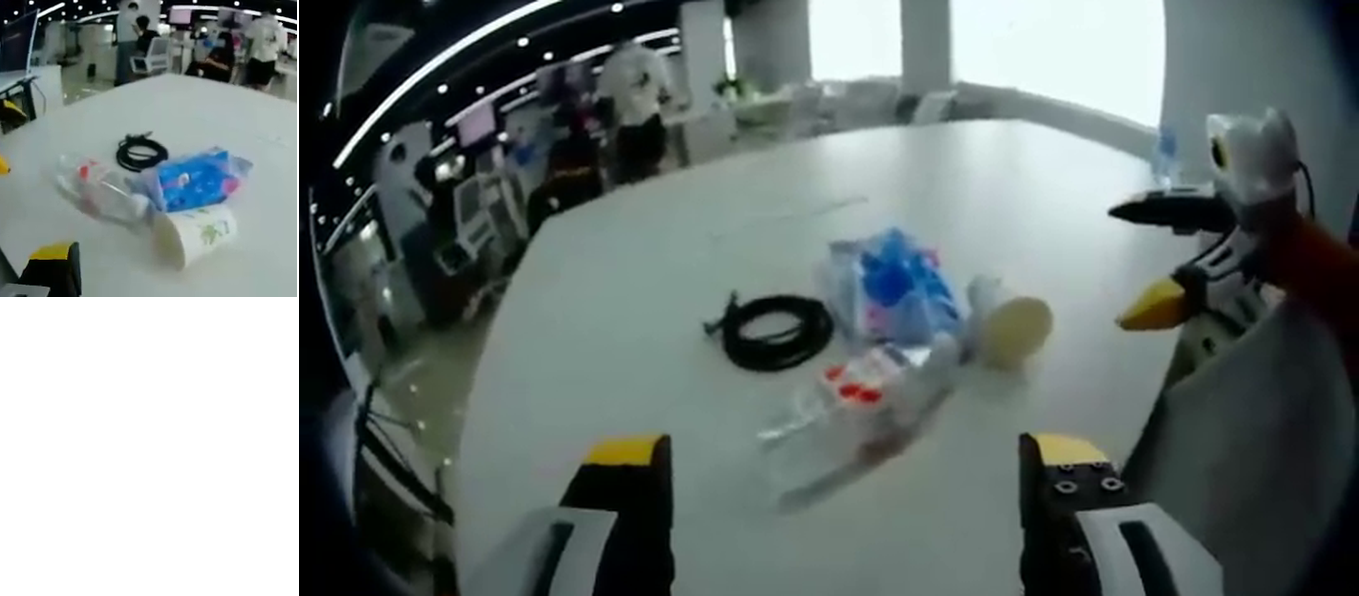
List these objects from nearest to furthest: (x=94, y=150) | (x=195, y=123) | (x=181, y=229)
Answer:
1. (x=181, y=229)
2. (x=94, y=150)
3. (x=195, y=123)

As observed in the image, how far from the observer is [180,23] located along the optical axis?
9.939 ft

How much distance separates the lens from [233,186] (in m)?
0.29

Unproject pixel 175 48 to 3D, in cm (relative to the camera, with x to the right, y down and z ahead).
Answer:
(41.6, -186.7, 342.7)

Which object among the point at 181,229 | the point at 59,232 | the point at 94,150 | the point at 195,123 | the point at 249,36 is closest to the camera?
the point at 181,229

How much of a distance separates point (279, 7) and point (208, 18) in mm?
2057

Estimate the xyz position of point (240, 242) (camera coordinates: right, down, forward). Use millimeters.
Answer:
(117, 128, 229)

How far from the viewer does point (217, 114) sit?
62.4cm

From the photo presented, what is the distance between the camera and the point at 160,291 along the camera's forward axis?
0.18 m

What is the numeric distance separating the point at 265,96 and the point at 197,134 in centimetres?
64.4

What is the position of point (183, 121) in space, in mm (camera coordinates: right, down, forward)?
(99, -77, 568)

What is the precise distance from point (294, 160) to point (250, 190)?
187mm

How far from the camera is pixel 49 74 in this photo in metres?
1.79

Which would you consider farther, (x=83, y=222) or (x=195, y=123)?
(x=195, y=123)

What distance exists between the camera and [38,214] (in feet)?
0.93

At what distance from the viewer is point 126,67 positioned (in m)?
3.52

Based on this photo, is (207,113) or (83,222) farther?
(207,113)

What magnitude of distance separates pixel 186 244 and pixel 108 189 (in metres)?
0.14

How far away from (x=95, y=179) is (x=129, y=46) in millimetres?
3595

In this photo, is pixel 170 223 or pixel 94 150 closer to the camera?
pixel 170 223

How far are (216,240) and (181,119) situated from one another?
42.7 cm

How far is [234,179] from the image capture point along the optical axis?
0.30 meters

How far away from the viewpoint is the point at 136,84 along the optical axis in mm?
959
